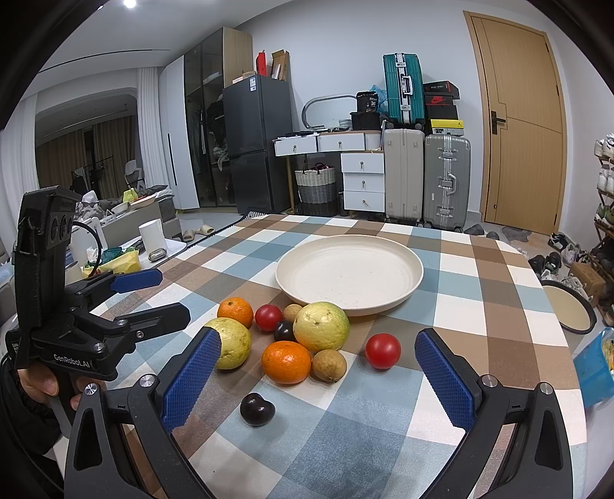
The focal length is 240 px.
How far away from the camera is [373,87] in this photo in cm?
153.0

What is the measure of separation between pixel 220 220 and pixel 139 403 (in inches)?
104.85

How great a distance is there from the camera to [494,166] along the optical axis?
1517 millimetres

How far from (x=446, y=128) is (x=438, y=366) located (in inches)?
73.42

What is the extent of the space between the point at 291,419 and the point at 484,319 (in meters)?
0.23

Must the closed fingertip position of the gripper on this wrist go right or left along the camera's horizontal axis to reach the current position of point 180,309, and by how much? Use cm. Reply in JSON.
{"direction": "left", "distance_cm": 9.4}

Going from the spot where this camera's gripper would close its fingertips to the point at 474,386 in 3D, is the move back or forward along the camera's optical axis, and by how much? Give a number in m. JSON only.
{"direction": "back", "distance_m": 0.070}

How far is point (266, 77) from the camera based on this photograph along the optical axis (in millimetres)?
1669

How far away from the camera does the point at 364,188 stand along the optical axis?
1.77 meters

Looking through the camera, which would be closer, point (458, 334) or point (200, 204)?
point (458, 334)

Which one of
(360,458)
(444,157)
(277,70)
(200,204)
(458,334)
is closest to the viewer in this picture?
(360,458)

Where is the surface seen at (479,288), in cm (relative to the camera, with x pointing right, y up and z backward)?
(22.8, -3.1, -27.5)

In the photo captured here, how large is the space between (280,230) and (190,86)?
3015mm

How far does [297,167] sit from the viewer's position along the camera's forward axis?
221.8 centimetres

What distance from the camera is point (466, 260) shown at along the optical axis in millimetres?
345

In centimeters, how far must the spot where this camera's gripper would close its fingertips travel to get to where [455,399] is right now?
8.2

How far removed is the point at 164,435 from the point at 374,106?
197.1 centimetres

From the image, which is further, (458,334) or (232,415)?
(458,334)

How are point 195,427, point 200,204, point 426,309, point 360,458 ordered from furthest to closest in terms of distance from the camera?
point 200,204, point 426,309, point 195,427, point 360,458

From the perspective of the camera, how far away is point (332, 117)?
193.2 centimetres

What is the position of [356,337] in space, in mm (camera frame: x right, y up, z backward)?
(39, -73, -230)

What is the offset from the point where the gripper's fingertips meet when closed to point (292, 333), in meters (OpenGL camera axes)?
(-0.026, -0.028, -0.089)

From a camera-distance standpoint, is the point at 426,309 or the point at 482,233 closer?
the point at 426,309

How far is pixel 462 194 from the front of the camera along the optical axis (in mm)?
1393

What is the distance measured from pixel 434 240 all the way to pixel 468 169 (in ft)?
4.40

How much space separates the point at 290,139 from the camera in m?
1.80

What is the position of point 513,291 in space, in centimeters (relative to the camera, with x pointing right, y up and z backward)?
(28.4, -3.8, -25.3)
